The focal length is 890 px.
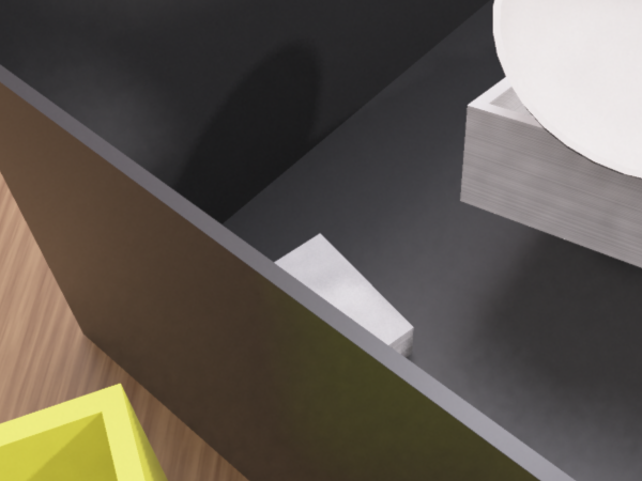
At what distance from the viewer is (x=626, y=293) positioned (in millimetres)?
503

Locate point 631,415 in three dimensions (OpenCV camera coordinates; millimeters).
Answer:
(161, 91, 458)

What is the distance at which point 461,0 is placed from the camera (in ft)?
2.08

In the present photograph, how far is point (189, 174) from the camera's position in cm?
50.0

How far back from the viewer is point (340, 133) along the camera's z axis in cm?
59.3

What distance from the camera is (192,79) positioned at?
45.9 centimetres

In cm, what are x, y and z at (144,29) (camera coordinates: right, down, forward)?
(-8.2, -9.8, 41.5)

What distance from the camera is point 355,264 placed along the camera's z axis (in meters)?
0.53

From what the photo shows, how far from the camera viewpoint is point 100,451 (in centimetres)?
30.9

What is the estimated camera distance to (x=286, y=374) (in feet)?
0.99
